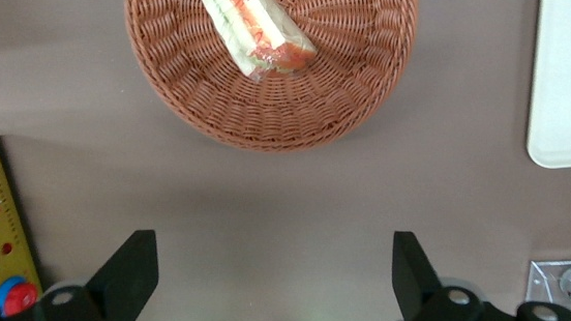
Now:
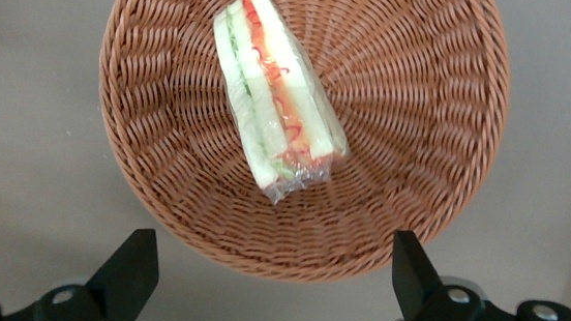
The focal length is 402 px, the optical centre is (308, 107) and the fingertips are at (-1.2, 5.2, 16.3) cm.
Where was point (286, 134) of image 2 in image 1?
[254, 38]
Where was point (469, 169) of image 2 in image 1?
[400, 39]
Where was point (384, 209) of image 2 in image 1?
[354, 85]
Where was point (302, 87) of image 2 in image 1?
[259, 6]
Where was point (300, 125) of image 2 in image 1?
[261, 30]
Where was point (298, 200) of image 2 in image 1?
[292, 96]
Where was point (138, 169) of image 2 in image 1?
[174, 97]
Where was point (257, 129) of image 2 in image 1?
[236, 41]
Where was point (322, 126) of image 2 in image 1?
[277, 27]
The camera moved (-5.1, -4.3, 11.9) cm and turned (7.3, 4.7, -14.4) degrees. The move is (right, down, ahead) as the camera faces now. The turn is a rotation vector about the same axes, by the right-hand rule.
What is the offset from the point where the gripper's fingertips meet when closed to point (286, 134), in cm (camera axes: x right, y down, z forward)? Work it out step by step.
Same point in image 1: (254, 38)
Lens distortion: small
With the camera's turn undone = (254, 38) rotated by (-7.3, -4.7, 14.4) degrees = (234, 74)
Shift in y = 74 - 134 = -60 px
Pixels from centre = 74 - 107 = -33 px
Depth = (focal length × move down - pixels from centre × move ahead) / shift = (402 × (-4.3) - (-33) × 11.9) / (-60) = (-1728.6 - (-392.7)) / (-60) = -1335.9 / (-60) = 22.3 cm
Right of the camera = (x - centre x) × depth / focal length = (286 - 308) × 22.3 / 402 = -1.2 cm
Down from the camera = (y - centre y) × depth / focal length = (134 - 107) × 22.3 / 402 = 1.5 cm
From the fingertips = (right, down, depth) - fingertips = (-1.2, 1.5, 22.3) - (-1.2, 5.2, 16.3) = (0.0, -3.7, 6.0) cm
Is that point where the fingertips would close? no
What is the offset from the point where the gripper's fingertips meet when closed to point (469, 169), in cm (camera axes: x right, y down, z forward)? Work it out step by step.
Same point in image 1: (400, 39)
Lens distortion: small
With the camera's turn undone = (400, 39) rotated by (-7.3, -4.7, 14.4) degrees = (373, 111)
Shift in x = 373 - 469 = -96 px
Pixels from centre = 373 - 308 = 65 px
Depth = (focal length × move right - pixels from centre × move ahead) / shift = (402 × (-5.1) - 65 × 11.9) / (-96) = (-2050.2 - 773.5) / (-96) = -2823.7 / (-96) = 29.4 cm
Right of the camera = (x - centre x) × depth / focal length = (469 - 308) × 29.4 / 402 = 11.8 cm
Down from the camera = (y - centre y) × depth / focal length = (169 - 107) × 29.4 / 402 = 4.5 cm
From the fingertips = (right, down, depth) - fingertips = (11.8, 4.5, 29.4) - (-1.2, 5.2, 16.3) = (13.0, -0.7, 13.1) cm
Is that point where the fingertips would close? no
